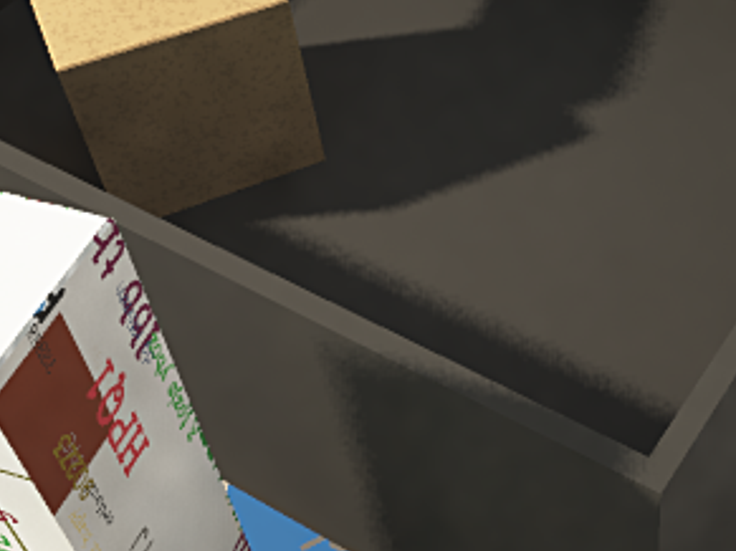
Along the camera's viewing axis, point 701,304 is 44.8cm out.
The distance between the lens and point 403,122 is 52.8cm.
Between point 701,304 and point 636,1, the distance is 17.0cm.
Measured in 3D, the distance from point 582,511 to point 140,491 is 9.5cm.
Point 636,1 is at a depth of 55.9cm.
Behind point 140,491, at a greater camera distance, sits point 623,433, by 13.2cm.
